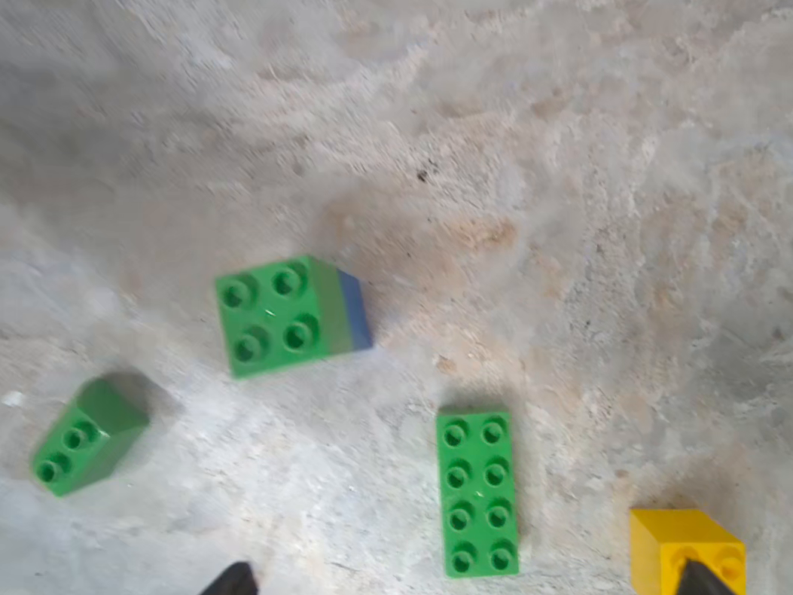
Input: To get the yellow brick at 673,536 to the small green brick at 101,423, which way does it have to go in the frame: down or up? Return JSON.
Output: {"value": "up"}
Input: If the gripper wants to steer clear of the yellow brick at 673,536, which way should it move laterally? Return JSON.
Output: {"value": "left"}
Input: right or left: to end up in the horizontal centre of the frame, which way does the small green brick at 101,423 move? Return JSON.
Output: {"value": "right"}
